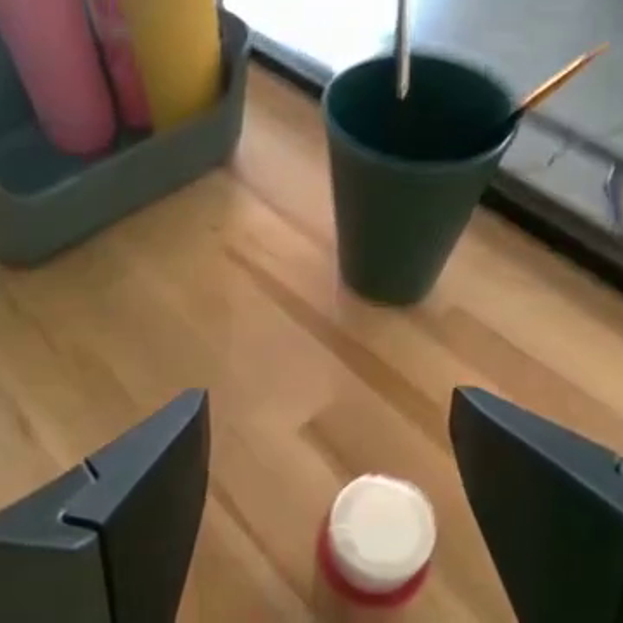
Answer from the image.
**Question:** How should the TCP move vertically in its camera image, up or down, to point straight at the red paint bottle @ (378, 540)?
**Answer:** down

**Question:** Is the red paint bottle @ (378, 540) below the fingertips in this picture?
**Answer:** Yes

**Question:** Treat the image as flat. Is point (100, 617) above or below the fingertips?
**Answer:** Below

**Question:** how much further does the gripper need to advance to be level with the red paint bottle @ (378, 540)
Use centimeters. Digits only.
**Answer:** 1.6

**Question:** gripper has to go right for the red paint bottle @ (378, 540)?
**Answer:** Yes

